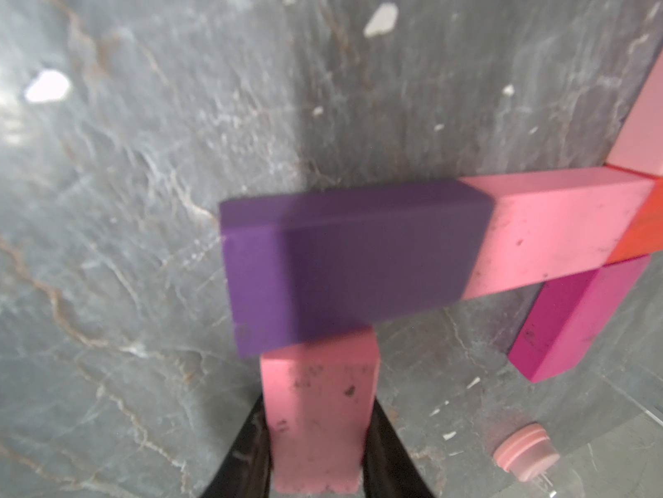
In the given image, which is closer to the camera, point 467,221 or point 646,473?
point 467,221

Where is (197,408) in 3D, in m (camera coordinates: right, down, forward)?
(-0.041, 0.045, 0.083)

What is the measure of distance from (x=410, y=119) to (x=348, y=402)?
0.065 meters

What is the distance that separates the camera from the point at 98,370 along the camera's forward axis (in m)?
0.066

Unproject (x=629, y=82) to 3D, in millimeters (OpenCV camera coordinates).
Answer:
(85, -44, 83)

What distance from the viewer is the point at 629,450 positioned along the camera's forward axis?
0.376m

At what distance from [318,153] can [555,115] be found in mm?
69

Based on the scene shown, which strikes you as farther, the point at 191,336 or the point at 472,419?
the point at 472,419

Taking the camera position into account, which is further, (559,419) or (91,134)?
(559,419)

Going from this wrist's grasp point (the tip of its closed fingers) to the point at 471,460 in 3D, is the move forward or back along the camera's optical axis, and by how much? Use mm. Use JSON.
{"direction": "forward", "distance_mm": 115}

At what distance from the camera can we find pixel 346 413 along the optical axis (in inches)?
2.84

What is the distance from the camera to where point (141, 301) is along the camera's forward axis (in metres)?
0.061

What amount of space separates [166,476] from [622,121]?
18.3 cm

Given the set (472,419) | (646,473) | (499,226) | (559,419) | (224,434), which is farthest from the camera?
(646,473)

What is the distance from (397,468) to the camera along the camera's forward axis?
6.5cm

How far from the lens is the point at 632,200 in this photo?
0.276 feet

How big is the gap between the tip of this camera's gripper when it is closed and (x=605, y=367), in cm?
23.3

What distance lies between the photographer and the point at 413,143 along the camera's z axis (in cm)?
6.8

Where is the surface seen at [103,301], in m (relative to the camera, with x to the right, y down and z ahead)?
(-0.049, 0.010, 0.058)

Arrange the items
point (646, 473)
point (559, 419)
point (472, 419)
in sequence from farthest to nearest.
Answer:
point (646, 473), point (559, 419), point (472, 419)

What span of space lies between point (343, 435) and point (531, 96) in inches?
3.79

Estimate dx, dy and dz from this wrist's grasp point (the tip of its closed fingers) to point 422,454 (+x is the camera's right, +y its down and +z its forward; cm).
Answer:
(5.7, 6.2, 7.2)

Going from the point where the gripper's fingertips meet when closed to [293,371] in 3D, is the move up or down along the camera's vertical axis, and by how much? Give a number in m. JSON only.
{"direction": "up", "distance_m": 0.024}

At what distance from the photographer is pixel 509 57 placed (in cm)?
6.6

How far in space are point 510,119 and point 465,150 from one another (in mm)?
14

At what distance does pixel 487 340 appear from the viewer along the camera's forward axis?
0.127m

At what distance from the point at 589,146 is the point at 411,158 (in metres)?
0.064
